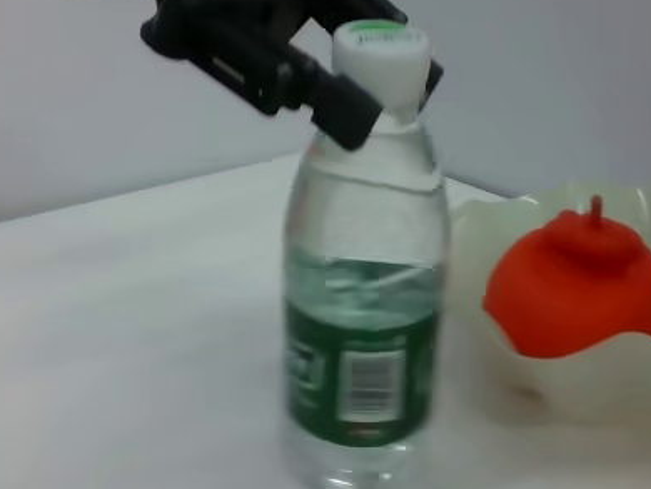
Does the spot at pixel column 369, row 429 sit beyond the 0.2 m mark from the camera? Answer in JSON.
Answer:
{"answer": true}
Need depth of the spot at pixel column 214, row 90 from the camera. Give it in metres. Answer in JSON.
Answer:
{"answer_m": 0.853}
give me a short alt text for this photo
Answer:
black gripper at a water bottle's cap
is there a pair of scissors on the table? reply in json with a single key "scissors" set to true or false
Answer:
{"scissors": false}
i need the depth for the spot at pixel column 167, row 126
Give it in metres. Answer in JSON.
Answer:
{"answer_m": 0.845}
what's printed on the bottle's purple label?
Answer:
the label is actually green, and it has a barcode in a white box plus some white lettering.
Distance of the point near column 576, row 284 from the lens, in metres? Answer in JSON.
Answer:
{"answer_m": 0.437}
